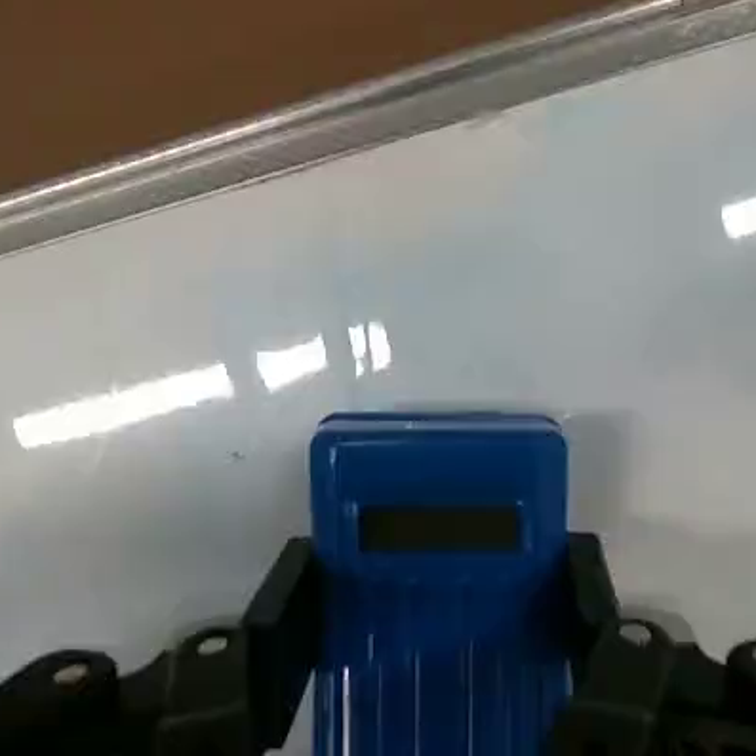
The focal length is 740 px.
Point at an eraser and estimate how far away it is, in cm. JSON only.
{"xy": [437, 528], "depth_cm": 13.7}
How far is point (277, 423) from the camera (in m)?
0.18
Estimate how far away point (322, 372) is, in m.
0.18
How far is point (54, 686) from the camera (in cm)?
9.6
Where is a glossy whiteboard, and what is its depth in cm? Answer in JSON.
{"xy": [736, 320], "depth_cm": 16.9}
